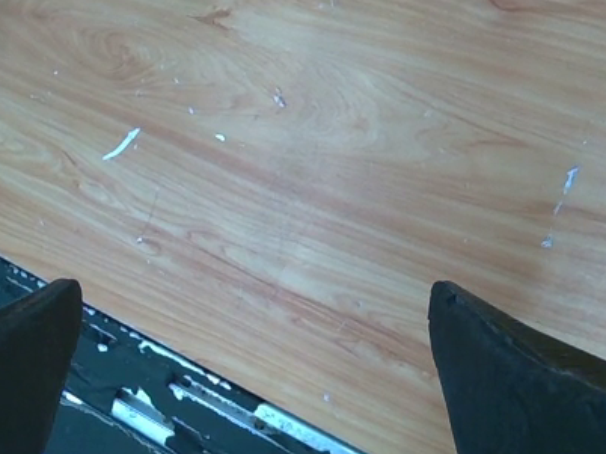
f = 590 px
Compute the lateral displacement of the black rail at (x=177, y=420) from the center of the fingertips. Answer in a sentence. In the left-right direction, the black rail at (x=177, y=420) is displaced from the claw by 0.058 m to the left.
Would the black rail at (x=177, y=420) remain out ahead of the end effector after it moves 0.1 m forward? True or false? false
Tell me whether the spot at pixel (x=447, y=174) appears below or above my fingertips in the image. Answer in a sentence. The spot at pixel (x=447, y=174) appears above the fingertips in the image.
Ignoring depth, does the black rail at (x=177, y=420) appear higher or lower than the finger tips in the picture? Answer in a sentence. The black rail at (x=177, y=420) is lower in the picture.
